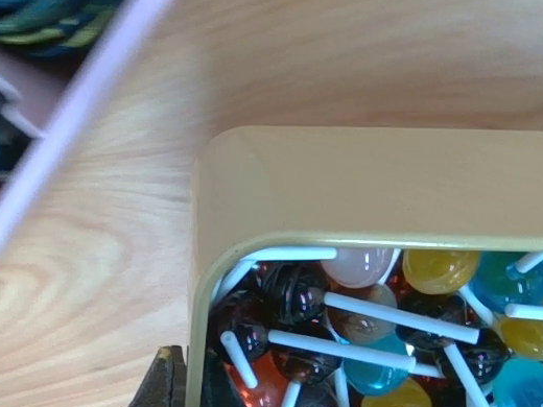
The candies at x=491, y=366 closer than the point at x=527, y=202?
nope
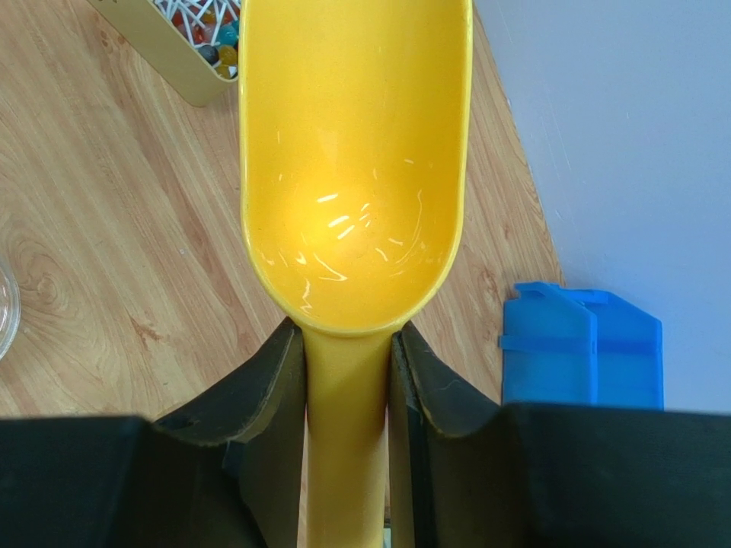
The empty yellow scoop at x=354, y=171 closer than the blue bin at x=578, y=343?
yep
